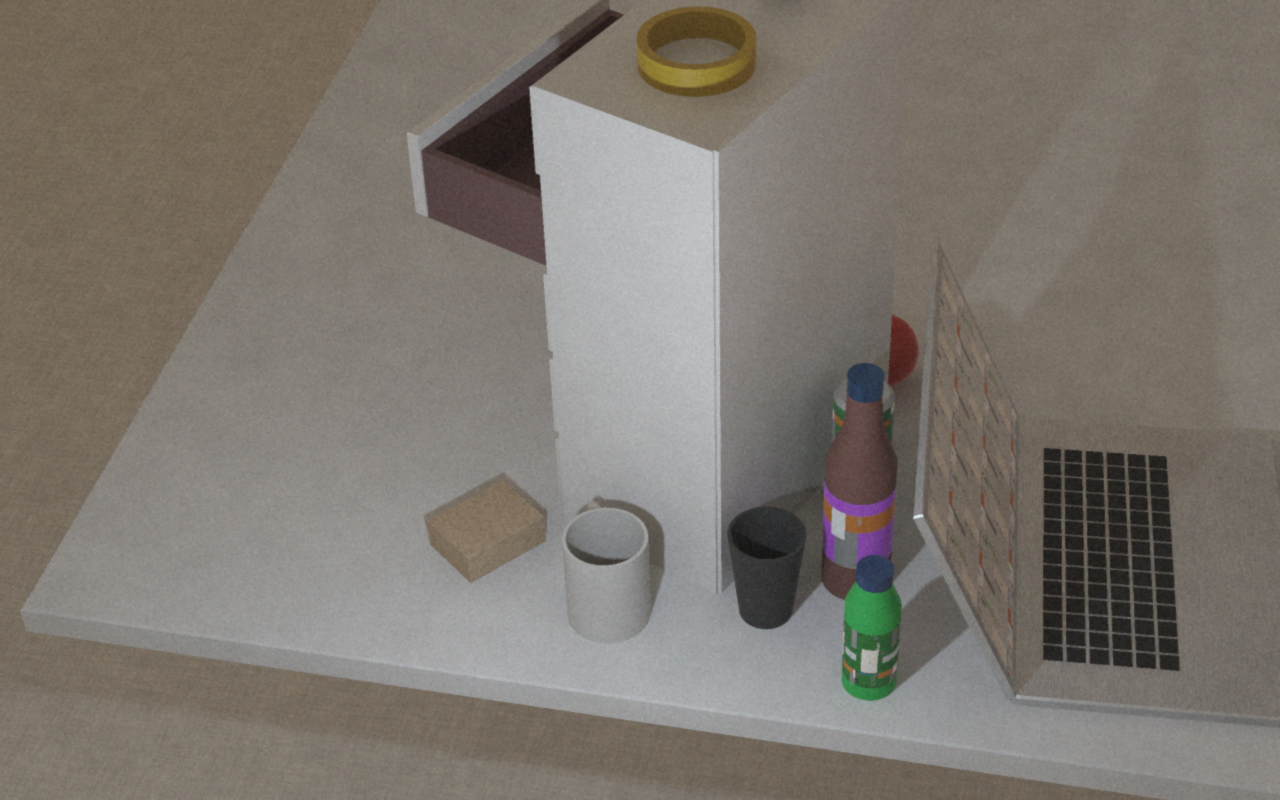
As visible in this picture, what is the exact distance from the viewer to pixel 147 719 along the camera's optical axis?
2.64 m

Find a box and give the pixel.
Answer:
(487,531)

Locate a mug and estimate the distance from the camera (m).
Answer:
(608, 589), 1.827 m

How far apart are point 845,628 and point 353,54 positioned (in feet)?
3.70

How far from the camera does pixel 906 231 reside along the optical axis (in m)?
2.30

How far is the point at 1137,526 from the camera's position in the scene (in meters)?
1.94

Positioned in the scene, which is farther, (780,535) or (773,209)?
(780,535)

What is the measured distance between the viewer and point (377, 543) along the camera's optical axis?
1969 mm

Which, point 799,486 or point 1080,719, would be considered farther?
point 799,486

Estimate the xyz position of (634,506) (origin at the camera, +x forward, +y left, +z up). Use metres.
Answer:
(1.907, 0.005, -0.092)

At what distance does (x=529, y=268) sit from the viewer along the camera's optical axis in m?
2.27

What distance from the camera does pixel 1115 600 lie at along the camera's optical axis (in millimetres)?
1874

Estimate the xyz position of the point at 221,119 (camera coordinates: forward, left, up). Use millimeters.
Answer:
(3625, 690, 462)

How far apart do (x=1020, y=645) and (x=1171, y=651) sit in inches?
4.88

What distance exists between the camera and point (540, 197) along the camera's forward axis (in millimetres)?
1767

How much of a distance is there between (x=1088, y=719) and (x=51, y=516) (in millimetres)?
1608

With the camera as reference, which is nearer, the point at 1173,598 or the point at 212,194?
the point at 1173,598

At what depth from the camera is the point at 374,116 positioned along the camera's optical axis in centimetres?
249.4

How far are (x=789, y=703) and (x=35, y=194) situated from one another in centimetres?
206.6
